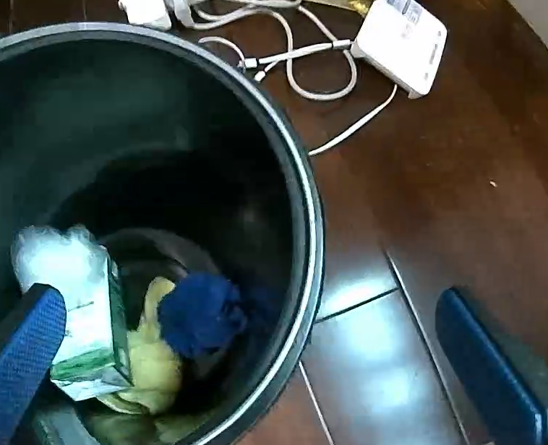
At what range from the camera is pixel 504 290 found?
44.2cm

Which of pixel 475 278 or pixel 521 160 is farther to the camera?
pixel 521 160

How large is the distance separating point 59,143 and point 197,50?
13.3 centimetres

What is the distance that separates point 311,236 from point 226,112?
0.087 m

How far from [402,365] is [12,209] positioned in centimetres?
37.0

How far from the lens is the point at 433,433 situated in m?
0.385

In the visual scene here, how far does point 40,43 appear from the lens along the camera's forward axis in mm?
210

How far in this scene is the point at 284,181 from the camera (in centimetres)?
19.7

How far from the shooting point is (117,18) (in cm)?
52.5

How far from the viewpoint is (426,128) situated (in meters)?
0.505

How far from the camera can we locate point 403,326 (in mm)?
422

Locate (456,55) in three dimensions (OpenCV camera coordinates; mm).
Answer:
(259, -224, 550)

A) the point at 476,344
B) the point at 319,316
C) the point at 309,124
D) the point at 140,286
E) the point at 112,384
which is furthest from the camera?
the point at 309,124

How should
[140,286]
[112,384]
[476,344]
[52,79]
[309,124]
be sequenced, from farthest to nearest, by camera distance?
1. [309,124]
2. [140,286]
3. [112,384]
4. [52,79]
5. [476,344]

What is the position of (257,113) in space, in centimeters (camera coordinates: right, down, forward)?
(-0.8, -5.2, 20.7)

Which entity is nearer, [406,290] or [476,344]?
[476,344]

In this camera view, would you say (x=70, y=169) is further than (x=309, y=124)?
No

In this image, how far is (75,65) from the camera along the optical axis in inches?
9.06

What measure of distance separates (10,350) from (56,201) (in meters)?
0.263

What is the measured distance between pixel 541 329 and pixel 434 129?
0.272m

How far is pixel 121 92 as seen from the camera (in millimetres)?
255

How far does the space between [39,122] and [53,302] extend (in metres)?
0.203

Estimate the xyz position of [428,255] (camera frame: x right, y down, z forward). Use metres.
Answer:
(0.163, 0.038, 0.451)
